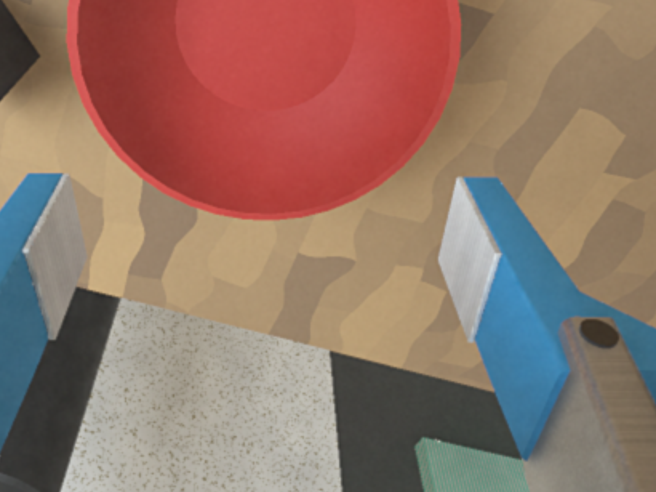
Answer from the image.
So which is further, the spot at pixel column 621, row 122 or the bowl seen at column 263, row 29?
My answer is the spot at pixel column 621, row 122.

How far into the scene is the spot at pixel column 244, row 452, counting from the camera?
Looks like 655 mm.

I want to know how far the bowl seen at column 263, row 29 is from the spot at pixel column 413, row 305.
Looks like 156 mm.

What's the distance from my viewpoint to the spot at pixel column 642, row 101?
Estimated at 229 mm.

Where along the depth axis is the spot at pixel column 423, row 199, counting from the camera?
251 mm.

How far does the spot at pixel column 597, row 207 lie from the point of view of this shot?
I'd say 260 mm.

